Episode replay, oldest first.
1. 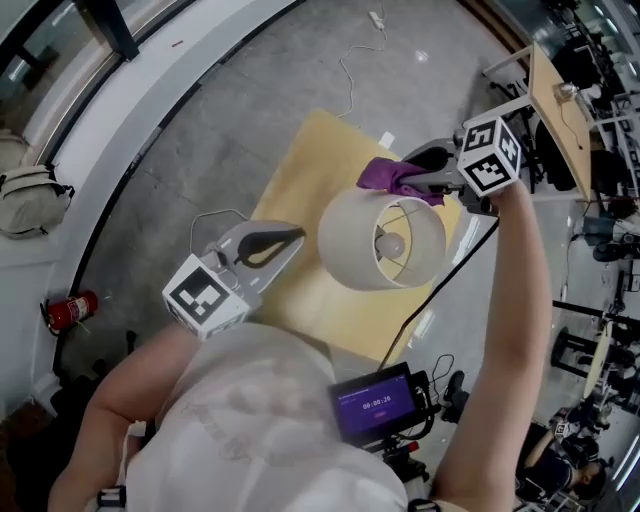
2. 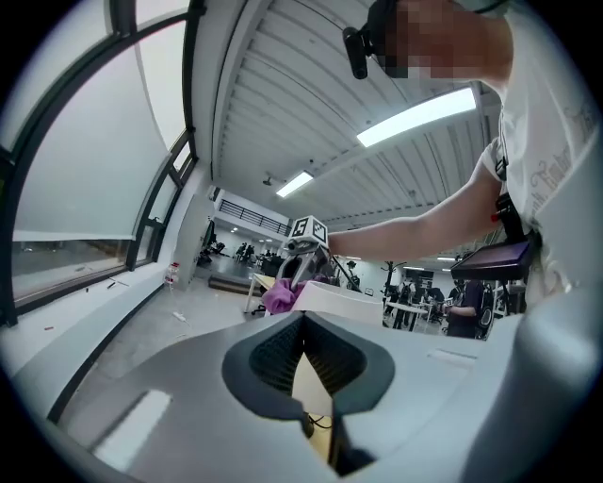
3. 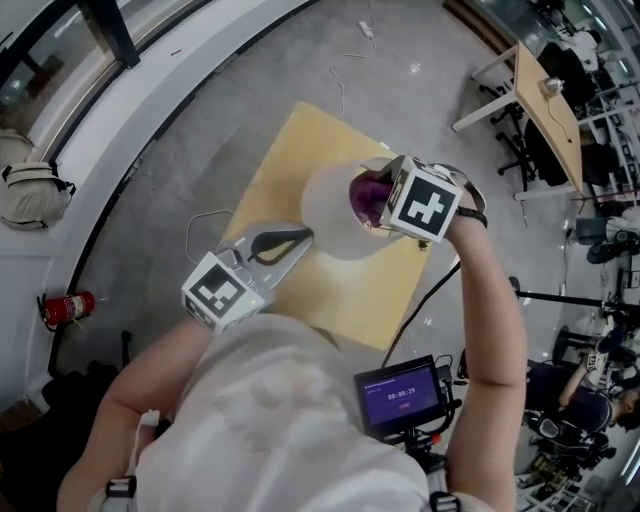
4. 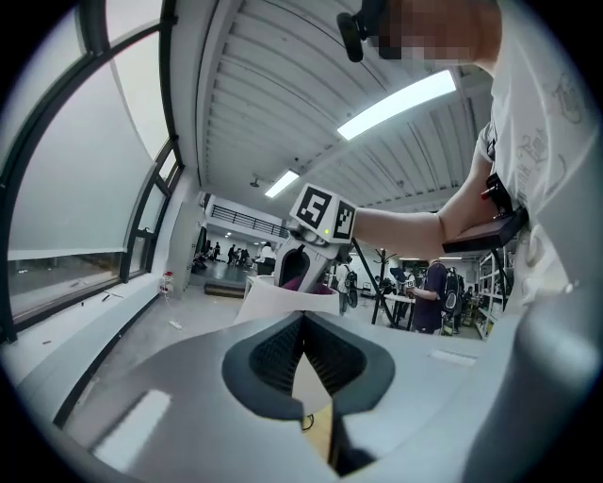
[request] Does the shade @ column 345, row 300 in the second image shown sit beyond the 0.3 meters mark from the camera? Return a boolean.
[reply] False
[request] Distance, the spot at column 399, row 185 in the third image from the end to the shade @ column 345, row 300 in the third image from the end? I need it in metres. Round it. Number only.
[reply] 2.8
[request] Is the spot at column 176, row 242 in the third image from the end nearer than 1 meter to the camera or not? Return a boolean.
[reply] False
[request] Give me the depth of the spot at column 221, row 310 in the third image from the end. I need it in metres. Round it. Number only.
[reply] 2.1
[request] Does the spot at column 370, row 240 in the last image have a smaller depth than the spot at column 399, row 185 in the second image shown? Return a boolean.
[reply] True
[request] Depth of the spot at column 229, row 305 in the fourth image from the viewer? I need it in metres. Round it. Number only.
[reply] 2.7
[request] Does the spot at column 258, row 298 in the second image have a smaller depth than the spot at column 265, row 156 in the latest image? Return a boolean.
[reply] False
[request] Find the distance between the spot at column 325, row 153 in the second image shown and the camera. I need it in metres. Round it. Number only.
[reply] 2.1
